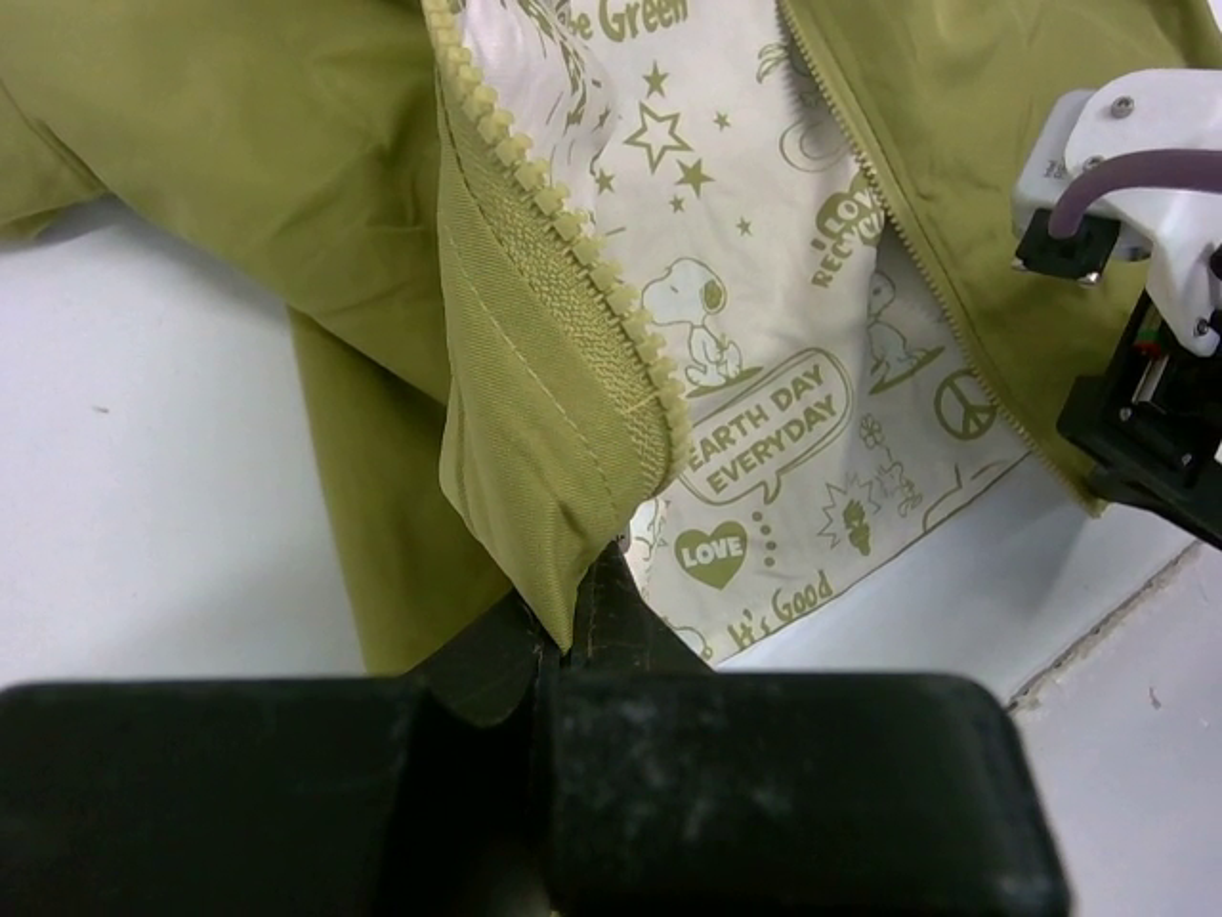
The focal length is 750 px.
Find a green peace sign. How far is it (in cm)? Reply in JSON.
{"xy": [965, 411], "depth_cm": 31.9}
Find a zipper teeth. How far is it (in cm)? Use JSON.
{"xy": [510, 144], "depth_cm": 8.2}
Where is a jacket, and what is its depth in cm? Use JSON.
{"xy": [499, 415], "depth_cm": 9.5}
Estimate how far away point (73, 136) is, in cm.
20.4
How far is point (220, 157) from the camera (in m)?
0.219
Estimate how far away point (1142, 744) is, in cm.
33.3
